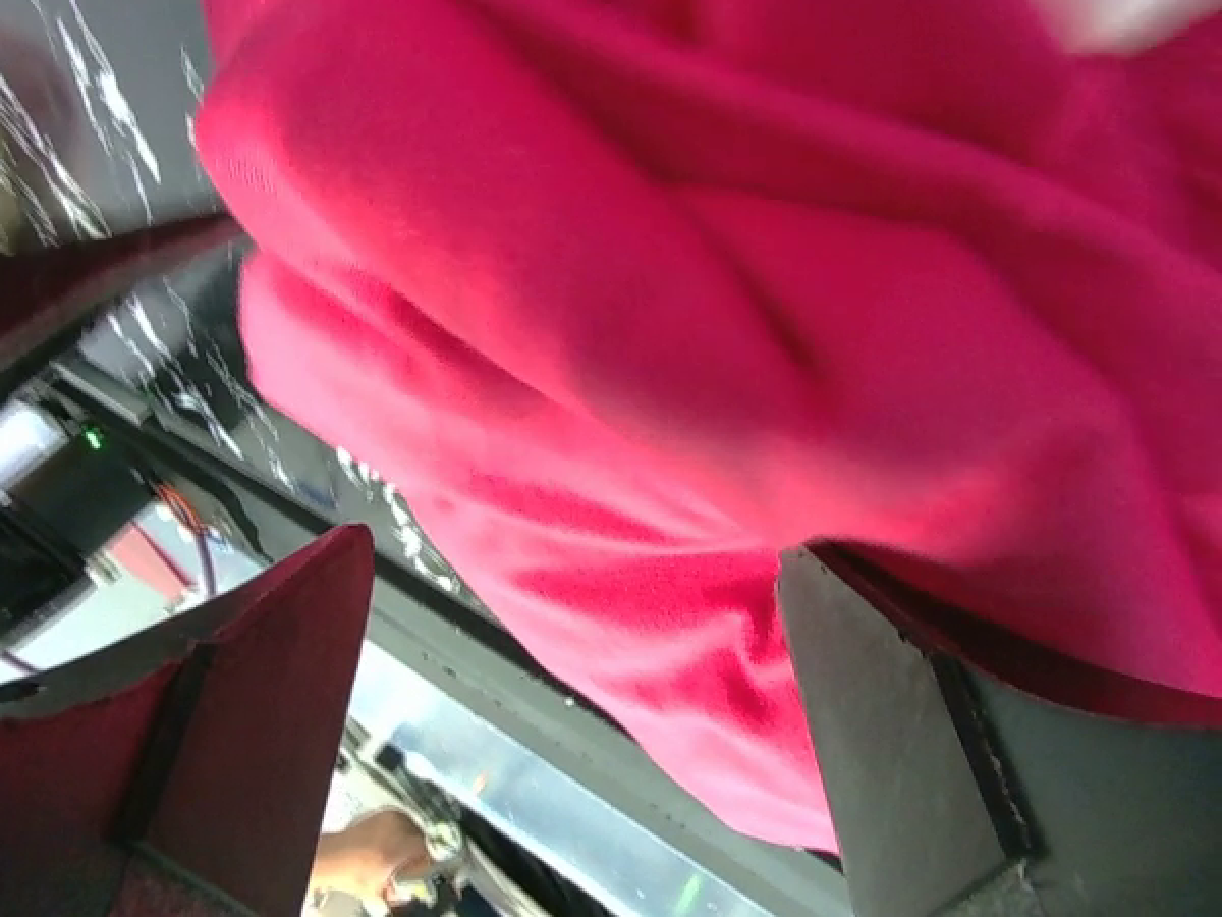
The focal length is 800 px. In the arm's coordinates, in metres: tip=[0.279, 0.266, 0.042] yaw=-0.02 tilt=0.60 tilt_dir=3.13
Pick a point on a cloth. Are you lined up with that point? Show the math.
Cloth: at (695, 255)
Where the gripper would land, going straight down: (577, 529)
Offset right in the image ≈ 0.017 m
Offset up in the image ≈ 0.069 m
Image right, in the arm's axes = (cos(yaw), sin(yaw)) = (cos(-0.02), sin(-0.02)) = (1.000, -0.020)
Image up, in the arm's axes = (-sin(yaw), cos(yaw)) = (0.020, 1.000)
Move = offset right * image right + offset up * image up = 0.017 * (1.000, -0.020) + 0.069 * (0.020, 1.000) = (0.018, 0.069) m
New position = tip + move = (0.279, 0.266) + (0.018, 0.069) = (0.297, 0.335) m
Distance to move = sqrt(0.018^2 + 0.069^2) = 0.071 m
Lined up (within 0.02 m)? 0.071 >= 0.02, so no
